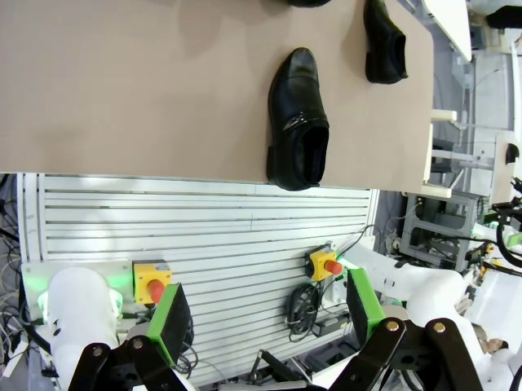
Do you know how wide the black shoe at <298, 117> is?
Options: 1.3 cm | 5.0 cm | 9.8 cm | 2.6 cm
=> 9.8 cm
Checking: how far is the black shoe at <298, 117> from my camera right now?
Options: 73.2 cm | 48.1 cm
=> 48.1 cm
